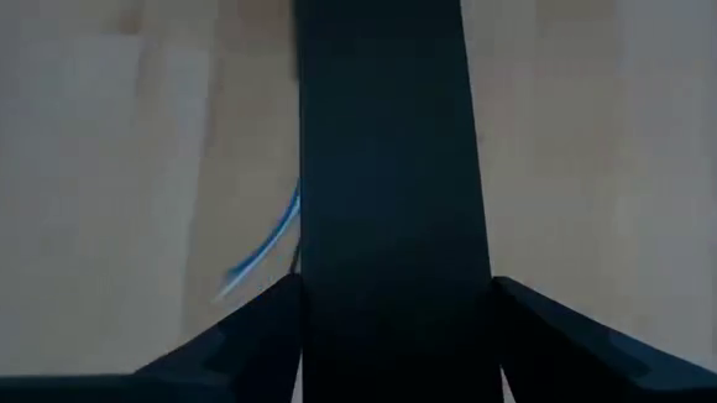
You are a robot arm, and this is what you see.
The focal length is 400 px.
sideways and up-down gripper shift to the wide flat black bar at column 386, row 184 (centimeters; count right and up as positive): (-0.3, 2.9)
the wide flat black bar at column 386, row 184 depth from viewpoint (centimeters): 10.2
